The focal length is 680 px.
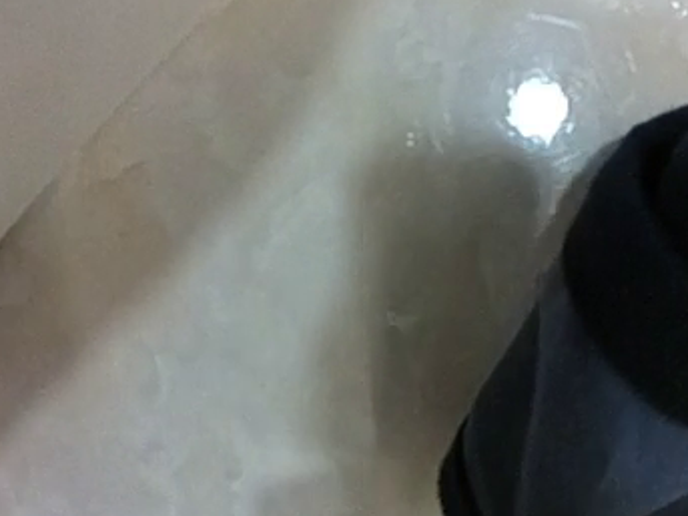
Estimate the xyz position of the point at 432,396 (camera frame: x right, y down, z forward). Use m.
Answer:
(0.017, 0.027, 0.131)

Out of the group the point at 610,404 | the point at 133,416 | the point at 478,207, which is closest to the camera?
the point at 610,404

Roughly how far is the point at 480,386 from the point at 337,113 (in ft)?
0.194

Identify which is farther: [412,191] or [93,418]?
[93,418]

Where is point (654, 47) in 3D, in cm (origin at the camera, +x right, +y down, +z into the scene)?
(5.8, -3.9, 11.4)

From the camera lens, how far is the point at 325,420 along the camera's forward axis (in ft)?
0.448

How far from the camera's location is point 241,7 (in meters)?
0.130

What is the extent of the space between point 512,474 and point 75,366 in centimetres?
9.9

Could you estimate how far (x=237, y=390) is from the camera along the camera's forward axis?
0.140 meters

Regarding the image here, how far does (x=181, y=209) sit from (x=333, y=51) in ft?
0.146

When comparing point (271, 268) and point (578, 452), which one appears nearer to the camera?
point (578, 452)

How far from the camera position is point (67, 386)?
0.150 meters

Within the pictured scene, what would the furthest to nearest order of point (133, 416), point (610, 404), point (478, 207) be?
point (133, 416) → point (478, 207) → point (610, 404)

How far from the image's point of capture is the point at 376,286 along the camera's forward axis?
0.131m

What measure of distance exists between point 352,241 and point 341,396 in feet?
0.102

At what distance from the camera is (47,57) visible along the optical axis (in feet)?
0.454

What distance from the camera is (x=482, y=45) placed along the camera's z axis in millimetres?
121

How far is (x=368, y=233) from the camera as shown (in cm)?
13.0

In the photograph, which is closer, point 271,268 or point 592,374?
point 592,374

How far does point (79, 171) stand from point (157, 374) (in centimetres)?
4.7

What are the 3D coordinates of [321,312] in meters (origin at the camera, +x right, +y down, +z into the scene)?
(-0.004, 0.011, 0.134)

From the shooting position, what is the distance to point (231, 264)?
0.137 m
